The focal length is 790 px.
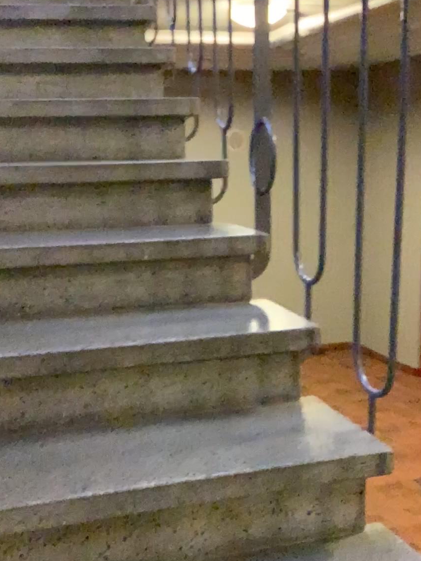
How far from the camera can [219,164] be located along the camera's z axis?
2.15 metres

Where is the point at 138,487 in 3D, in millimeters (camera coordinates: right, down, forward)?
(-119, 340, 1279)

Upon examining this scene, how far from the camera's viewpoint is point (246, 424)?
154cm

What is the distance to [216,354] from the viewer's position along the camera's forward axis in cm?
161

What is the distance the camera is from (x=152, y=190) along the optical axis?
213cm

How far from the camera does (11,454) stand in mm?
1408

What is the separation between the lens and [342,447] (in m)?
1.40

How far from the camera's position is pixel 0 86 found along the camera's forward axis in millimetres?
2399

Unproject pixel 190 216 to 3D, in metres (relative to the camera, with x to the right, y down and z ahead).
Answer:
(-0.05, -0.17, 2.11)

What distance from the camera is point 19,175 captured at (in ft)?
6.69

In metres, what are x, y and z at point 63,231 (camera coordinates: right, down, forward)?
(-0.37, -0.12, 2.02)

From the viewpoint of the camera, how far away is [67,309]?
5.99 feet

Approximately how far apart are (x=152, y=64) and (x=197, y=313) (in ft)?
3.44
